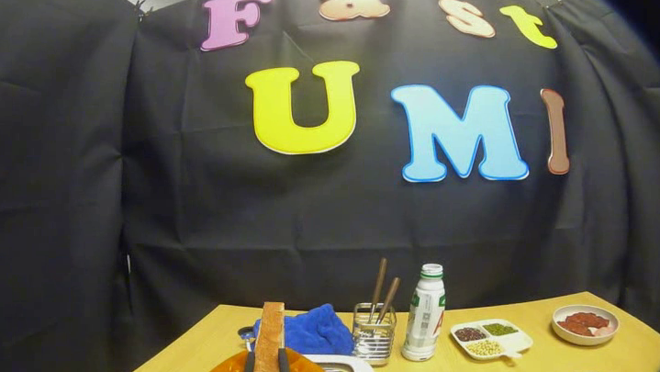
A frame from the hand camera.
1. What distance separates the spot at (320, 34) from the camera?
Maybe 81.7cm.
2. Estimate how far from the lens the crumpled blue cloth @ (317, 330) is.
The camera is 46.3cm from the crumpled blue cloth @ (317, 330).
3. camera to the white bottle @ (425, 314) distance pls
The camera is 45.0cm from the white bottle @ (425, 314).
4. How far back from the lens is the spot at (112, 72)?
Depth: 77.8cm.
5. How far off is the spot at (358, 202) from whoever took this picture?
Roughly 75.0cm.
6. How far off is the white bottle @ (425, 314) from the spot at (112, 72)?
Around 119.9cm.
7. I'd like to know the distance between the crumpled blue cloth @ (317, 330) and the spot at (320, 34).
Approximately 89.3cm.
